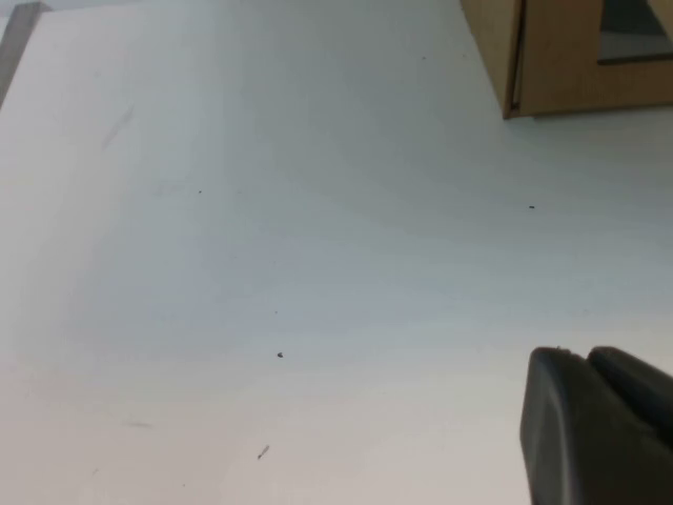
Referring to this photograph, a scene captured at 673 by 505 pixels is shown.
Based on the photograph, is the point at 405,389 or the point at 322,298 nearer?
the point at 405,389

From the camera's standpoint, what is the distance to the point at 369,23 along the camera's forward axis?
0.612m

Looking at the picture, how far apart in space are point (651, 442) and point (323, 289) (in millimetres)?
295

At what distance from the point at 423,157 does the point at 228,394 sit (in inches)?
8.56

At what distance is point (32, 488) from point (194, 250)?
161 mm

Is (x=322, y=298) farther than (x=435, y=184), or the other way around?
(x=435, y=184)

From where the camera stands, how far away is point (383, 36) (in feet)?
1.928

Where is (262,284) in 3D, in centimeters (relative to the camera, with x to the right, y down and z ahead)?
(-4.1, 1.5, 37.6)

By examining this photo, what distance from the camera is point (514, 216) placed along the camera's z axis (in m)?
0.390

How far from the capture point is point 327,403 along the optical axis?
316 millimetres

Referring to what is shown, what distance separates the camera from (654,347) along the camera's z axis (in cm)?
31.5

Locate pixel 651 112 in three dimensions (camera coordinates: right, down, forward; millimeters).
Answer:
(222, -102, 449)

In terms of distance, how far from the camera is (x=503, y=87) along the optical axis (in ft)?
1.490

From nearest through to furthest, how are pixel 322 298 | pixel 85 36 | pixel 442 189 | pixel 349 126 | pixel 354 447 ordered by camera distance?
1. pixel 354 447
2. pixel 322 298
3. pixel 442 189
4. pixel 349 126
5. pixel 85 36

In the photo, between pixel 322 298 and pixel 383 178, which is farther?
pixel 383 178

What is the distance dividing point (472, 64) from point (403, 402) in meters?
0.329

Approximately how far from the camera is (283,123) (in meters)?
0.501

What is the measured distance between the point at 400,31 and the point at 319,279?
12.59 inches

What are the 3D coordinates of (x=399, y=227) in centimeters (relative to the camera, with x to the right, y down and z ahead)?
(4.2, -1.9, 39.6)

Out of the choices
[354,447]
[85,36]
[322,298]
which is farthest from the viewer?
[85,36]

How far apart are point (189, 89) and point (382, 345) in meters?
0.331

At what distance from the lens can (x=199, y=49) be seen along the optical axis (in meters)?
0.614

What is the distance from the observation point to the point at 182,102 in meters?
0.545
